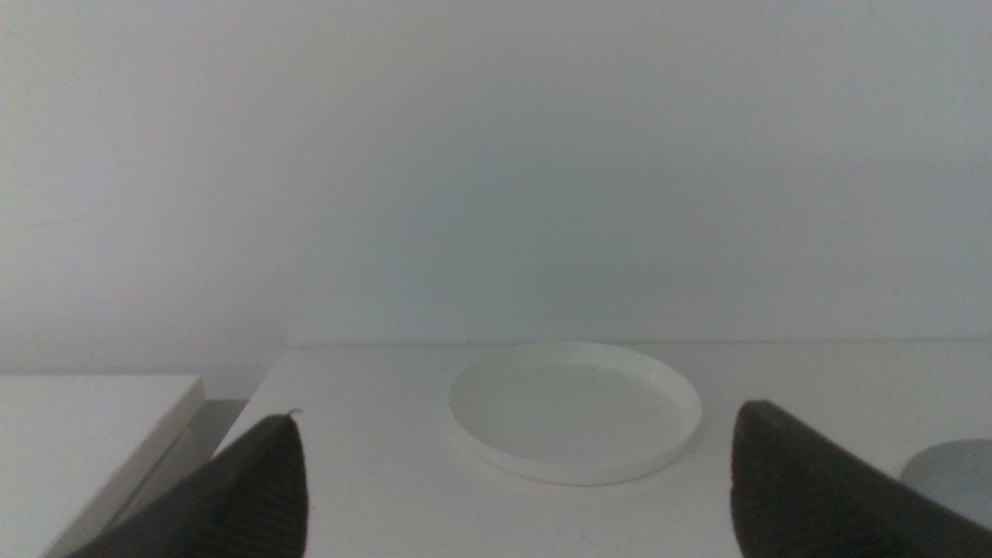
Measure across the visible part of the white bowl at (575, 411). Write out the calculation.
Actual span ≈ 18.0 cm
Edges: (451, 414), (701, 414)
Apparent span = 701 - 451 = 250 px
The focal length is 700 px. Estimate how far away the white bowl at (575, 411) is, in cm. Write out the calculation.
Distance = focal length × actual span / apparent span = 700 × 18.0 / 250 = 50.4 cm
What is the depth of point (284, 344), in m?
0.66
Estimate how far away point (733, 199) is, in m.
0.61
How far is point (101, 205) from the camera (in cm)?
61.8
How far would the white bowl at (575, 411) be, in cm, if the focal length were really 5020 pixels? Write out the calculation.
Distance = focal length × actual span / apparent span = 5020 × 18.0 / 250 = 361.4 cm
